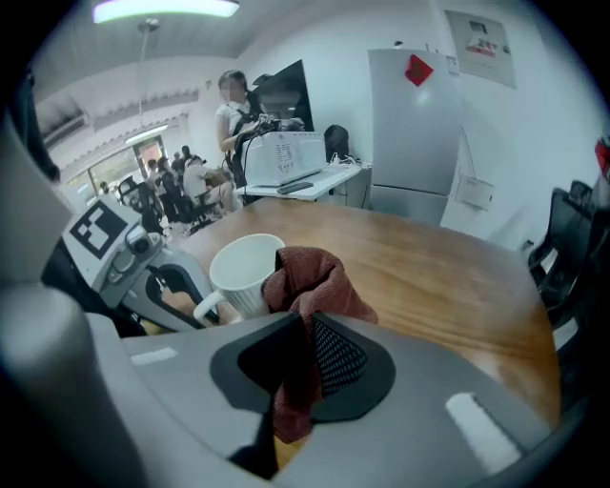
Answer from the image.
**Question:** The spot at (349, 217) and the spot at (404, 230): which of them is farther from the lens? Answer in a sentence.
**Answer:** The spot at (349, 217) is more distant.

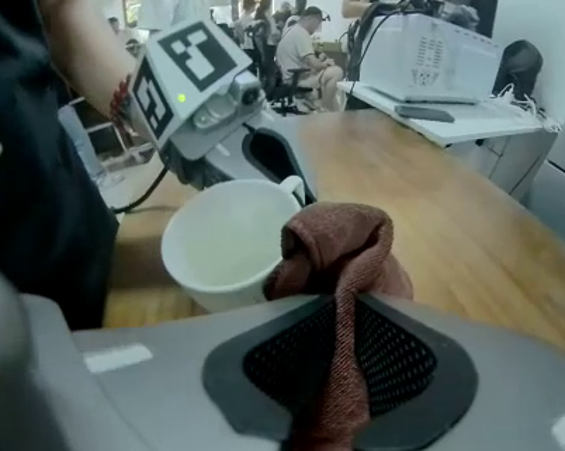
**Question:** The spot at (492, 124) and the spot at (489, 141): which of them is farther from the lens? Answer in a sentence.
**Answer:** The spot at (489, 141) is more distant.

